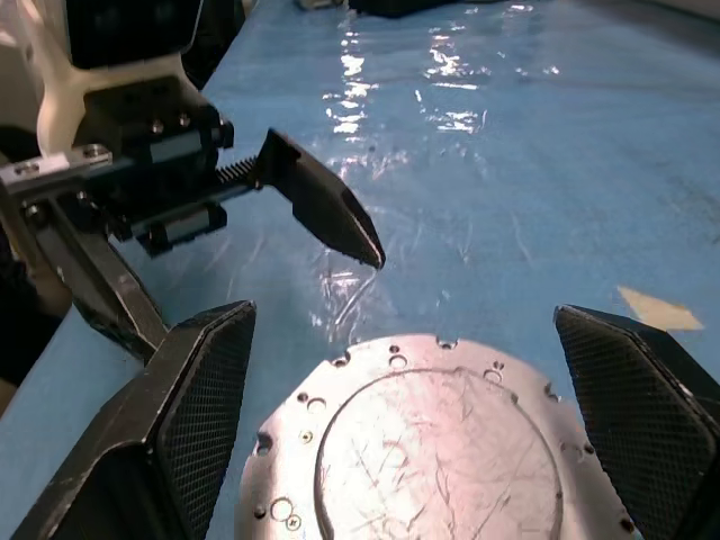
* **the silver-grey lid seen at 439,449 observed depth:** 9 cm
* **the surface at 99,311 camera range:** 12 cm
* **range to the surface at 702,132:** 35 cm
